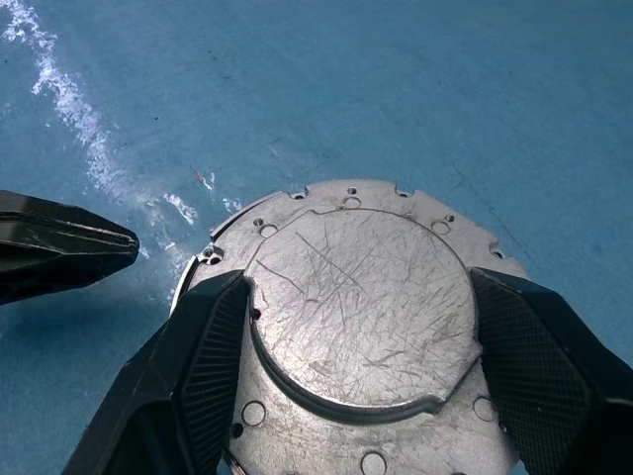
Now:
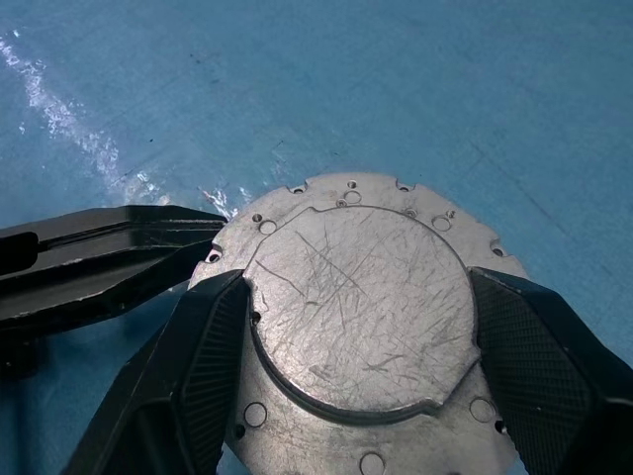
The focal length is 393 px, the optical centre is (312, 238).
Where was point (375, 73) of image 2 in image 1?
[376, 94]
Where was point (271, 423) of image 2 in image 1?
moved
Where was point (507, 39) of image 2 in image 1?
[502, 84]
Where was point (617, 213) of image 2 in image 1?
[581, 250]
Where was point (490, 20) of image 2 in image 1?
[488, 66]
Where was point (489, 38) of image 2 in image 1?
[485, 81]
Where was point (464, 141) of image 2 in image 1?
[448, 164]
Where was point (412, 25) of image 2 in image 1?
[417, 59]
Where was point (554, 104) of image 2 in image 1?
[536, 146]
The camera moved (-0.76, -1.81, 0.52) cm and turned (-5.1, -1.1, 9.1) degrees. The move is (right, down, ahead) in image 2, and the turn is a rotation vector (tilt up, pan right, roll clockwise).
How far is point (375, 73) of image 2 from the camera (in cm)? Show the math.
Same point in image 1: (376, 94)
Lens distortion: small
Without the rotation = (376, 94) rotated by (5.1, 1.1, -9.1) degrees = (359, 43)
Parallax in y = 43 − 73 = -30 px
Pixels from centre = 43 − 238 = -195 px
Depth = (focal length × move down − pixels from centre × move ahead) / parallax = (393 × (-1.81) − (-195) × 0.52) / (-30) = (-711.33 − (-101.4)) / (-30) = -609.93 / (-30) = 20.3 cm
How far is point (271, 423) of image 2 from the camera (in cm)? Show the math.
Same point in image 1: it moved, so can't triangulate
Estimated depth ≈ 8.3 cm
